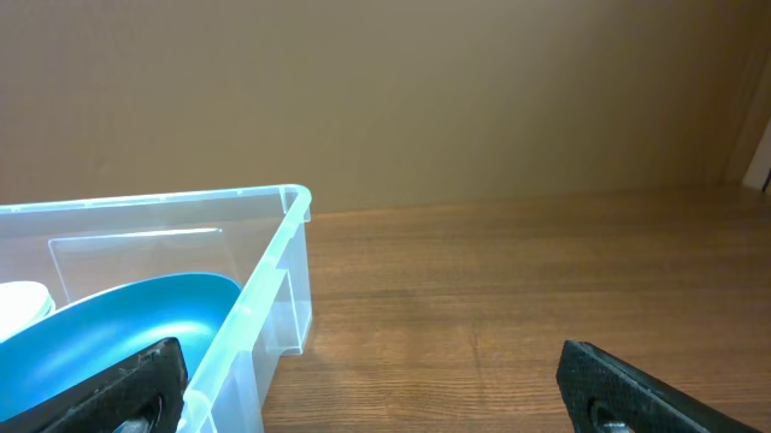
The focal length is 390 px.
the container near 81,245 lateral side vs the fingertips = Left.
L/R offset from the gripper to the blue bowl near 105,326 = Left 9.5 inches.
the container near 81,245 axial distance ahead of gripper = 11.1 inches.
